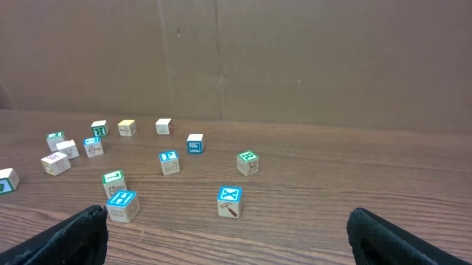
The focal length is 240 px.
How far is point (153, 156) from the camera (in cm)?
49.0
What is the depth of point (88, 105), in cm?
73.6
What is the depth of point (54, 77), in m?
0.72
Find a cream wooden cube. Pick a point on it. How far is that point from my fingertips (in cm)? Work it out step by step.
Where the fingertips would meet: at (233, 219), depth ≈ 9.5 cm
Cream wooden cube: at (56, 164), depth ≈ 43.3 cm
Forward = object depth - fingertip depth = 43.3 - 9.5 = 33.8 cm
Right of the fingertips ≈ -32.4 cm
Down from the fingertips ≈ 2.6 cm
Total distance = √(forward² + right² + down²) = √(33.8² + (-32.4)² + 2.6²) = 46.9 cm
